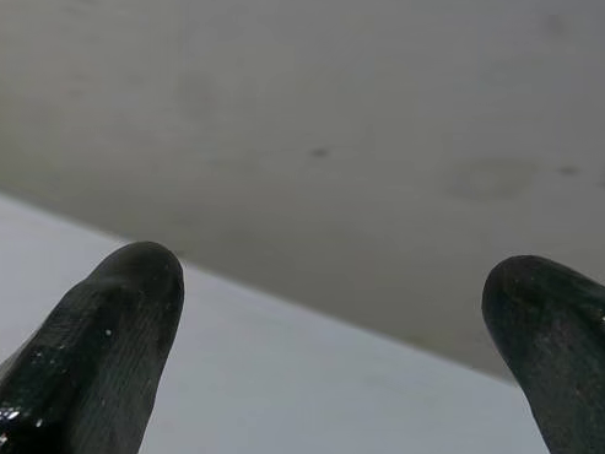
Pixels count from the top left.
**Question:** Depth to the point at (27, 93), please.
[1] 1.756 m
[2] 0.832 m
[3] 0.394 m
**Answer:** 2

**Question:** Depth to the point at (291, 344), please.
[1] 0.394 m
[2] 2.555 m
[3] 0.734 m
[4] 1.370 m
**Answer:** 1

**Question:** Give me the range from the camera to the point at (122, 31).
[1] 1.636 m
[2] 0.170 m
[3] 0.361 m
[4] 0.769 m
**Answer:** 4

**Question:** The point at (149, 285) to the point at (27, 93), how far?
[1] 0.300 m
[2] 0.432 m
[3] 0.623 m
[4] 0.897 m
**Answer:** 4

